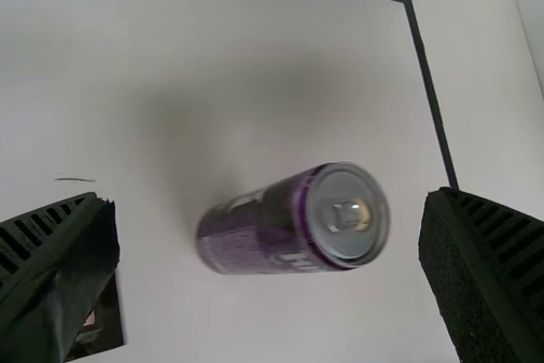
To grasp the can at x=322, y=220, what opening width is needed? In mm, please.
Roughly 53 mm.
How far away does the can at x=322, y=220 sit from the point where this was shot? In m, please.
Roughly 0.207 m.
